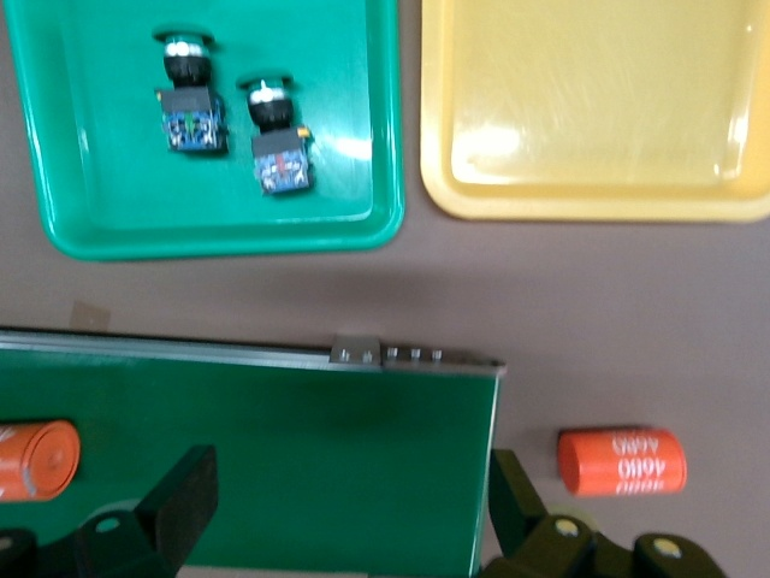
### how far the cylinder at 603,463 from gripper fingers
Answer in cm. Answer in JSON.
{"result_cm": 26.1}

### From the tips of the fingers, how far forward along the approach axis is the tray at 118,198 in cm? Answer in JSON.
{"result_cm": 19.4}

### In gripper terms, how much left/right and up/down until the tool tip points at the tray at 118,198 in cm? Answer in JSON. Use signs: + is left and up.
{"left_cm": 18.7, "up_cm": 10.7}

